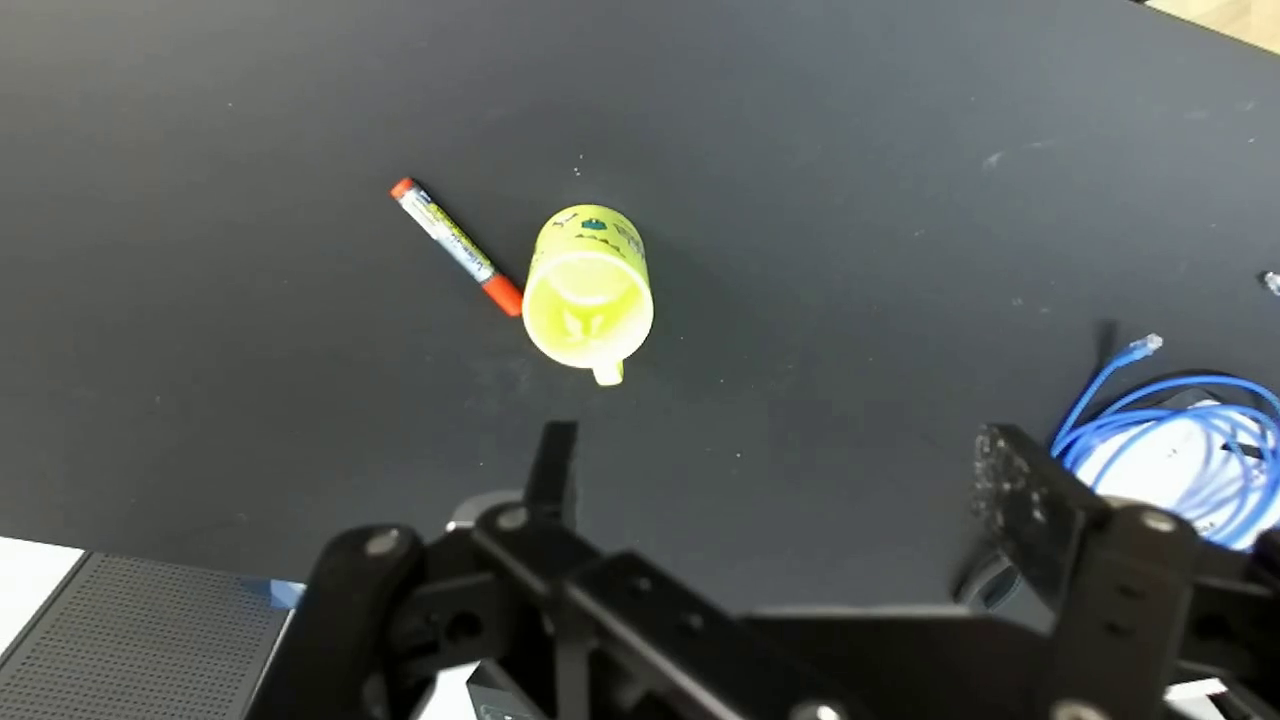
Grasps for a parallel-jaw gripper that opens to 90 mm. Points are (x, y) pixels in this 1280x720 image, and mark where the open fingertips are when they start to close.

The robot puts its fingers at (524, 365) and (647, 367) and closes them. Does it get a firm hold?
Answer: No

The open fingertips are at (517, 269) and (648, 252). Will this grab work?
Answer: Yes

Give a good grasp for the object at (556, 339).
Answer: [[524, 261], [655, 268]]

